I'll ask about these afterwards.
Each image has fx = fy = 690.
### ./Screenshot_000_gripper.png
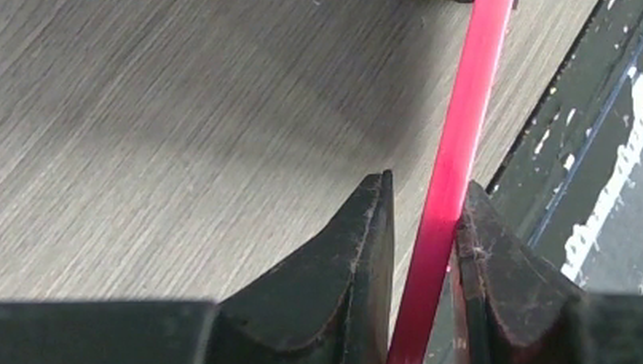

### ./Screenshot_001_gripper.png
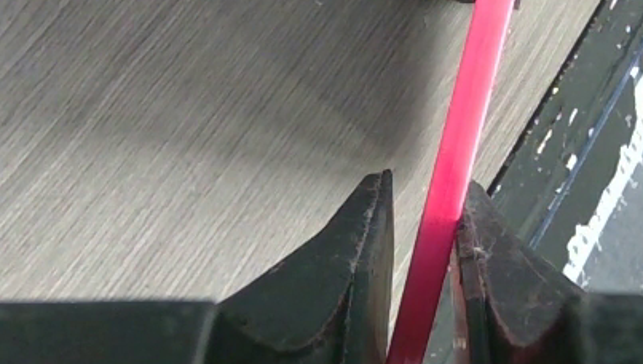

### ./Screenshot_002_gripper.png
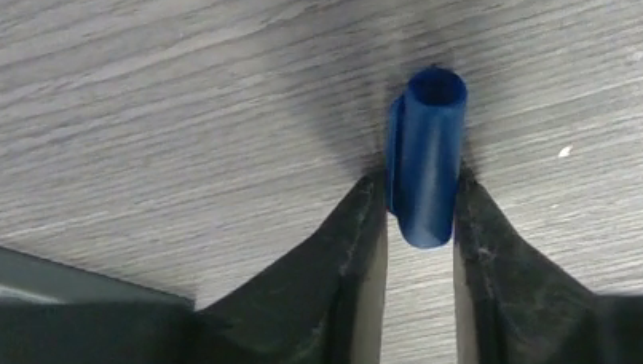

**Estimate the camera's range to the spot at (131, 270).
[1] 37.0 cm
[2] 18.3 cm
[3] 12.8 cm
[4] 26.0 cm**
[2]

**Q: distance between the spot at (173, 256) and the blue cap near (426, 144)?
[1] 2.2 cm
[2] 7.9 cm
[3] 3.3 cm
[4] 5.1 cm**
[2]

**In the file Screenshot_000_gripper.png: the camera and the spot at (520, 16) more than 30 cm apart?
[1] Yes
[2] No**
[1]

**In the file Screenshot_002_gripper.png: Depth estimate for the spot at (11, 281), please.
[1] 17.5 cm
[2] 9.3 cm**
[1]

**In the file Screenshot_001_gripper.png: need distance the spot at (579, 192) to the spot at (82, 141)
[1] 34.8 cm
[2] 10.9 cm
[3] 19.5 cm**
[1]

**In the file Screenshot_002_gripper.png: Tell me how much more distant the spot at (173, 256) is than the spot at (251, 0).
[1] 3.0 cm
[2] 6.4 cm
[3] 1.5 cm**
[2]

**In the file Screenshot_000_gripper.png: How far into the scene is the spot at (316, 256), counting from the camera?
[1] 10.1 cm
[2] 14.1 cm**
[1]

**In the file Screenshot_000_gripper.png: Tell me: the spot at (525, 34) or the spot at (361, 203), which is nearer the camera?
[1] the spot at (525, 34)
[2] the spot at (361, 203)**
[2]

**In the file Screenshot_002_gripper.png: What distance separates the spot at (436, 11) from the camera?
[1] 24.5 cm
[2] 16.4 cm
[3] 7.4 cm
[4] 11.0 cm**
[4]

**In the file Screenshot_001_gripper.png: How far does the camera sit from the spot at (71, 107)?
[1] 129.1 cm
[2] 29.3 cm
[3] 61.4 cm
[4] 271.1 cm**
[2]

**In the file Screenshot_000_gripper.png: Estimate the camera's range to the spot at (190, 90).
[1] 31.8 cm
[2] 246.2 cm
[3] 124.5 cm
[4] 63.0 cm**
[1]

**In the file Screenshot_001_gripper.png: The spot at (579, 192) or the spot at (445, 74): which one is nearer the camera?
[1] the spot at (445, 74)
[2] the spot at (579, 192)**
[1]

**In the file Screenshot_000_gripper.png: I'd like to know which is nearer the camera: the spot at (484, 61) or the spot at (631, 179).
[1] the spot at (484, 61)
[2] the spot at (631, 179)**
[1]

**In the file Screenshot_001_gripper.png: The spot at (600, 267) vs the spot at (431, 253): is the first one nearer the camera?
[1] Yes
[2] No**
[2]

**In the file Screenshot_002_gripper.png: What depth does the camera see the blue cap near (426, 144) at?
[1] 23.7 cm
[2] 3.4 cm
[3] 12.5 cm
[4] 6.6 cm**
[3]

